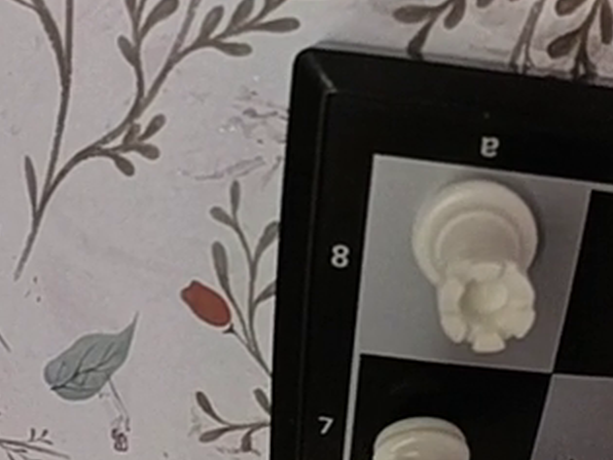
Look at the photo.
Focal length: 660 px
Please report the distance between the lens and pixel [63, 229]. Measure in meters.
0.13 m.
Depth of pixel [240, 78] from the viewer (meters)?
0.11 m.
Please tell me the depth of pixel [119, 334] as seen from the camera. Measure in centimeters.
13 cm.
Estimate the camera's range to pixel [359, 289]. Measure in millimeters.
103 mm.
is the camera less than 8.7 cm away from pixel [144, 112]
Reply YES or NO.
NO.
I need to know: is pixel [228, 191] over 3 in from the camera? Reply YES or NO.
YES.
